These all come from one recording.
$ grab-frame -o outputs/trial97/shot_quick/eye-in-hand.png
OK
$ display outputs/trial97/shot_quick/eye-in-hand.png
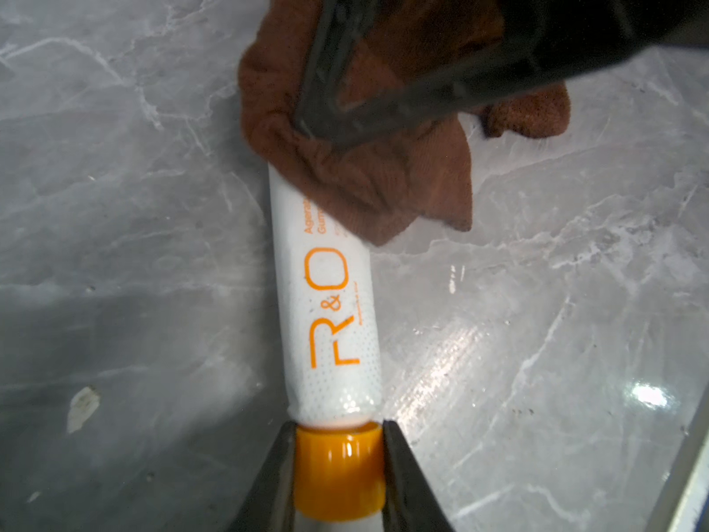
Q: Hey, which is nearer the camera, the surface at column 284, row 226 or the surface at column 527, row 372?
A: The surface at column 284, row 226.
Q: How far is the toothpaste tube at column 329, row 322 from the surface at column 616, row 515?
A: 5.8 in.
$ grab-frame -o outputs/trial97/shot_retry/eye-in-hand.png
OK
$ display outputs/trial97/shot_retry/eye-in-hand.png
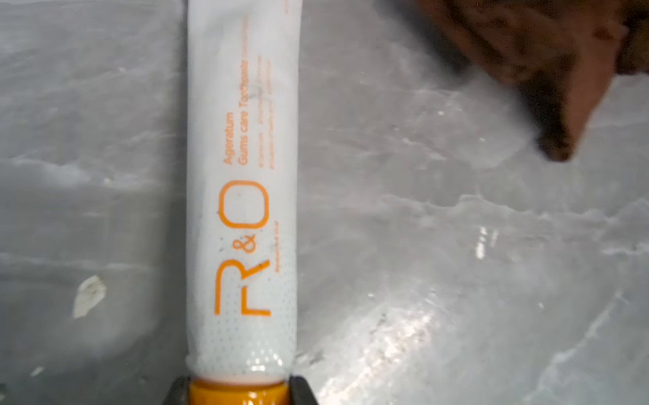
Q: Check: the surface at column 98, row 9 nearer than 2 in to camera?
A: No.
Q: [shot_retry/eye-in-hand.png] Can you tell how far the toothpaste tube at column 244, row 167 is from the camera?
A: 4.1 in.
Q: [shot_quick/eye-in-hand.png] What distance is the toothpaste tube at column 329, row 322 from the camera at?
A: 3.7 in.
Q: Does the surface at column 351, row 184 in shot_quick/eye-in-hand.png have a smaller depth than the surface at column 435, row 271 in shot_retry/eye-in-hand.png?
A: Yes.
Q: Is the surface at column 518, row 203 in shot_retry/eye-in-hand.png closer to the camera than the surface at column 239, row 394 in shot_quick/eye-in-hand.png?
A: No.
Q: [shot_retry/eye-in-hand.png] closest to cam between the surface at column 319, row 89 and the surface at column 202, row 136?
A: The surface at column 202, row 136.
